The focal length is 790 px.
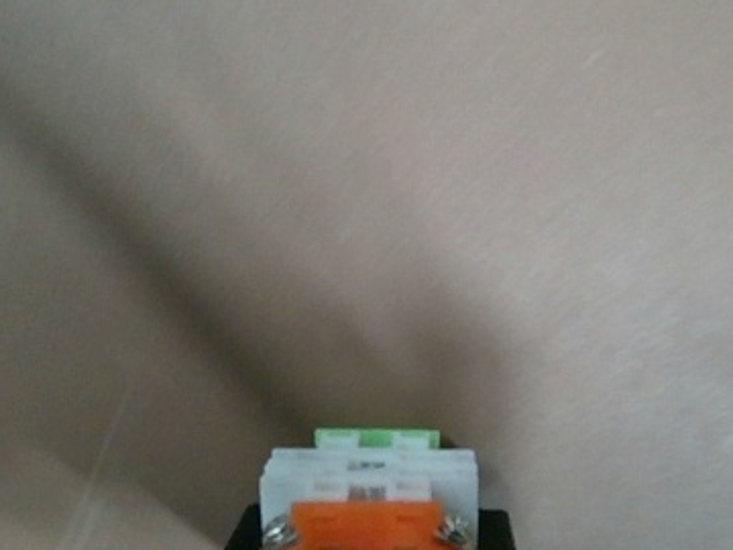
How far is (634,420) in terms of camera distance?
15.7 cm

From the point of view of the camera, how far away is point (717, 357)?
0.506ft

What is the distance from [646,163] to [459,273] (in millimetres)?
41

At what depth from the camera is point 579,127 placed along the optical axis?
145 millimetres

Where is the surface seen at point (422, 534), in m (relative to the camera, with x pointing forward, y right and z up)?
(0.124, 0.009, -0.041)

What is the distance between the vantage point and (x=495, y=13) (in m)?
0.141

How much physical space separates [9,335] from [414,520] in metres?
0.086

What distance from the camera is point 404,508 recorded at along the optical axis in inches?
4.97

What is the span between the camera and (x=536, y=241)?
150 millimetres

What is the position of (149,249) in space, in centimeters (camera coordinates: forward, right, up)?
(15.1, -4.0, 0.5)

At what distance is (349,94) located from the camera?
0.474 ft

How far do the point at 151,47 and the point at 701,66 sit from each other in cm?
10.0

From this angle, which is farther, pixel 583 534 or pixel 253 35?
pixel 583 534

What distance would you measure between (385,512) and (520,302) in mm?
50

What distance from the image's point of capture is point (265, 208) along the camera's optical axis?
0.489ft

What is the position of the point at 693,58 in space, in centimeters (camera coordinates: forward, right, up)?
(14.2, 6.1, 4.0)

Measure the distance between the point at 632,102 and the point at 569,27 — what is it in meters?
0.018

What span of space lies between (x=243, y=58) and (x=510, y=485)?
99 mm

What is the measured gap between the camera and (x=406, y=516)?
125mm
